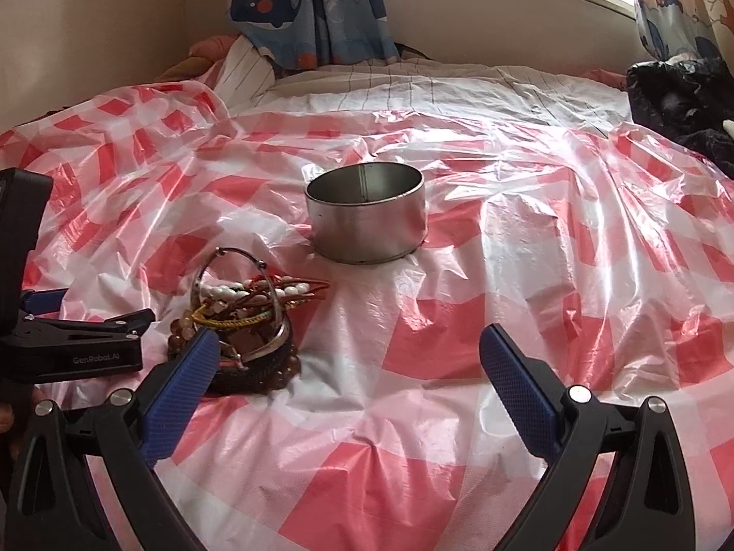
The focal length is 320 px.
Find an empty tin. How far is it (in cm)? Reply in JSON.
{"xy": [365, 216], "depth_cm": 21.9}
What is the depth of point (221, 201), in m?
0.28
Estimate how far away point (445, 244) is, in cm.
24.1
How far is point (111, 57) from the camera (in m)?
0.70
